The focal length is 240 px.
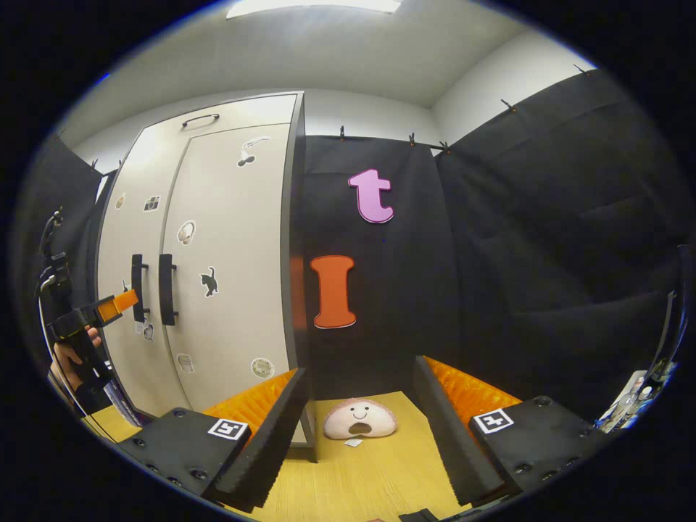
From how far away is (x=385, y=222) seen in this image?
94.6 cm

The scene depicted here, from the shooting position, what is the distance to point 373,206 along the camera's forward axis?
3.093ft

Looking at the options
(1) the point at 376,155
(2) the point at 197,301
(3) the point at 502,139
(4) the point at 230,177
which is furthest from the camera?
(1) the point at 376,155

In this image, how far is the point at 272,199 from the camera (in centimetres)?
39.1

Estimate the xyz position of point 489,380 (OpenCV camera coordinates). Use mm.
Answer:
(635, 604, 767)

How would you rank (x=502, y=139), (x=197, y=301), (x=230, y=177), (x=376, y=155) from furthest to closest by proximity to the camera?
(x=376, y=155), (x=502, y=139), (x=230, y=177), (x=197, y=301)

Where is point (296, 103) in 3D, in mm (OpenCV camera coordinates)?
(-130, -449, 444)

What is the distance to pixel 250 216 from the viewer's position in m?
0.379

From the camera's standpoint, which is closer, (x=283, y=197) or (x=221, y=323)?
(x=221, y=323)

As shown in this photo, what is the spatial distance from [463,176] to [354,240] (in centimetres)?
67.5

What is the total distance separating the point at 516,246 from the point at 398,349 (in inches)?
27.13

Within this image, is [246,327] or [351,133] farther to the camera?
[351,133]

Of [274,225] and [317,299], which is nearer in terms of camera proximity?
[274,225]

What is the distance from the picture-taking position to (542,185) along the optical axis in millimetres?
594

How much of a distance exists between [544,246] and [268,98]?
41.01 inches

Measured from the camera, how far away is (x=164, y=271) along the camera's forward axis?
30.7 centimetres

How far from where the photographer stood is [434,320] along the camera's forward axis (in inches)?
36.84

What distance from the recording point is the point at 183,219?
0.357 m

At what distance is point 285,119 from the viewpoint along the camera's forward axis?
42.5 centimetres

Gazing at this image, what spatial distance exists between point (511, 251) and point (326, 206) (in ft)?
2.554

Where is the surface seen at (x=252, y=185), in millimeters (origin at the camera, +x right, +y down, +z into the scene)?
(-179, -162, 389)

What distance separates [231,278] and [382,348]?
726 mm

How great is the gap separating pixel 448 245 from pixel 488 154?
53.6cm
